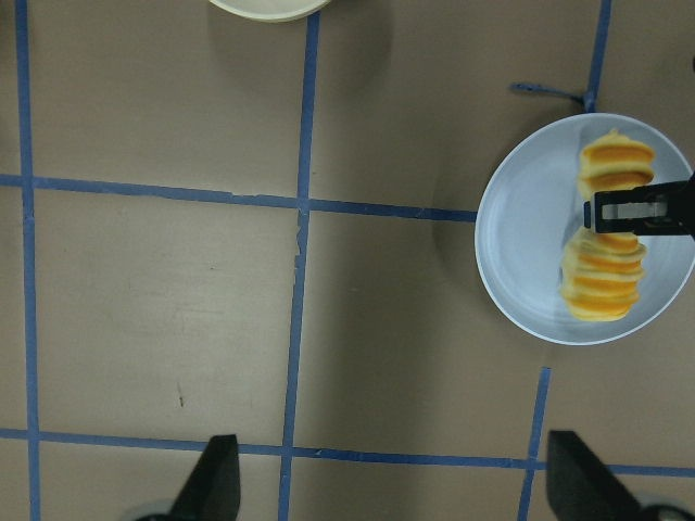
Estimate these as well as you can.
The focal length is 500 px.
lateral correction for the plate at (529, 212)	Right 146 millimetres
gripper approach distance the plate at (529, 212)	305 millimetres
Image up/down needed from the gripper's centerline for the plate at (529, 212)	Up
